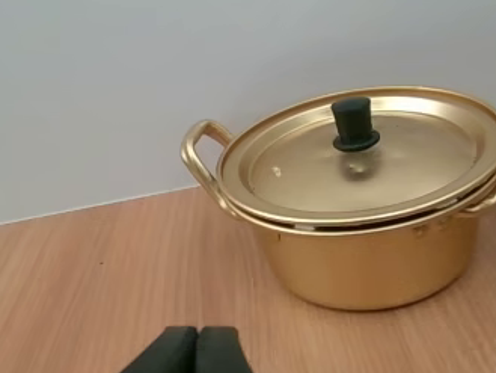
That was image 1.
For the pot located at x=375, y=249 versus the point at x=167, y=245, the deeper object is the point at x=167, y=245.
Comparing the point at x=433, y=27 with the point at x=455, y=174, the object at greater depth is the point at x=433, y=27.
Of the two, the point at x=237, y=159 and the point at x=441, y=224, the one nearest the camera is the point at x=441, y=224.
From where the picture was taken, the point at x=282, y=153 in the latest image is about 36.3 centimetres away.
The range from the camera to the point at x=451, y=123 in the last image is 35.1 centimetres.
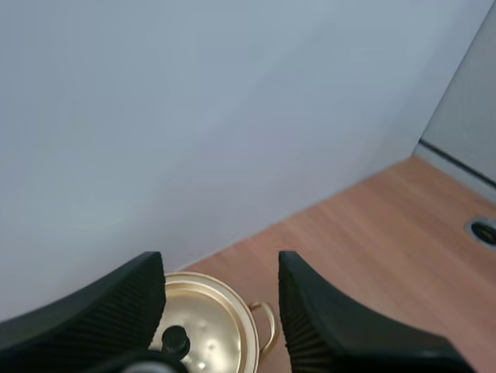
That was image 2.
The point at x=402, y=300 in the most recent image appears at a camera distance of 44.8 centimetres.
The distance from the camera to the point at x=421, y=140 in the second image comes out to 70.3 centimetres.
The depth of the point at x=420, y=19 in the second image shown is 42.3 centimetres.
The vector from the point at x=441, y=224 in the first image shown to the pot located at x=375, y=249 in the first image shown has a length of 3.5 centimetres.
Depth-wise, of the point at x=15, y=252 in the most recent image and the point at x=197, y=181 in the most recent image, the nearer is the point at x=15, y=252 in the most recent image.
